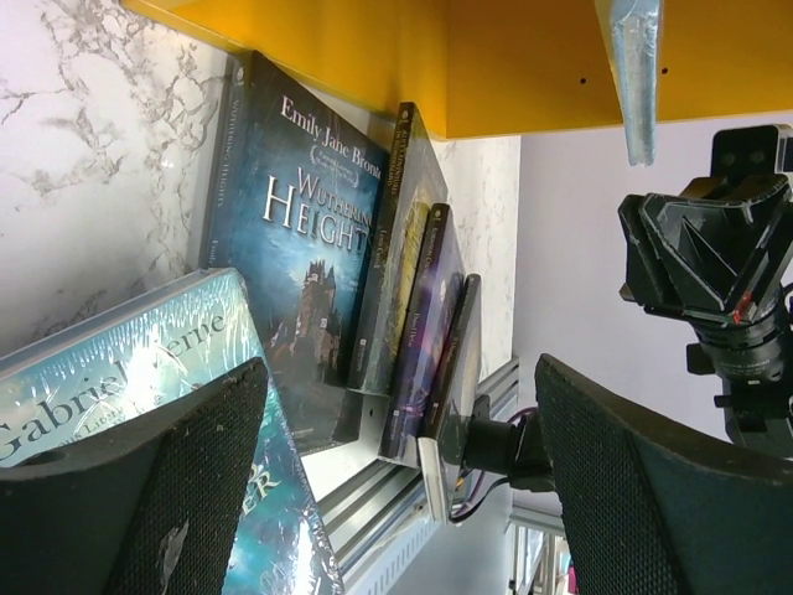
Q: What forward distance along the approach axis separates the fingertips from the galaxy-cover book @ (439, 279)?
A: 193 mm
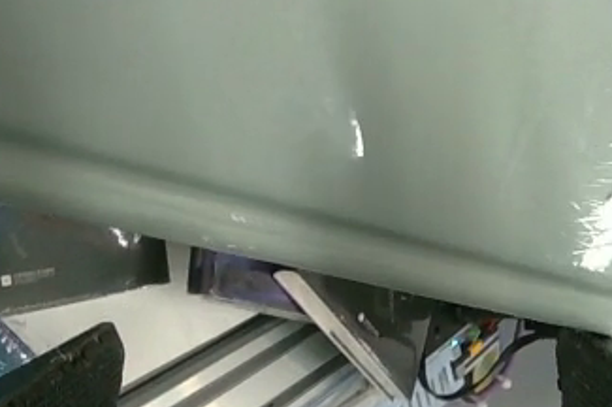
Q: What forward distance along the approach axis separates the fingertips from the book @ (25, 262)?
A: 114 mm
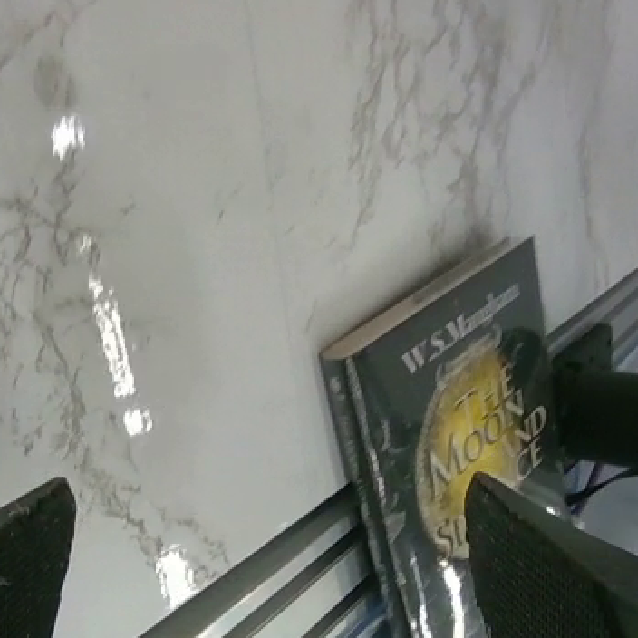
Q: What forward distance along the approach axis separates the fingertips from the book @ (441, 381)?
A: 127 mm
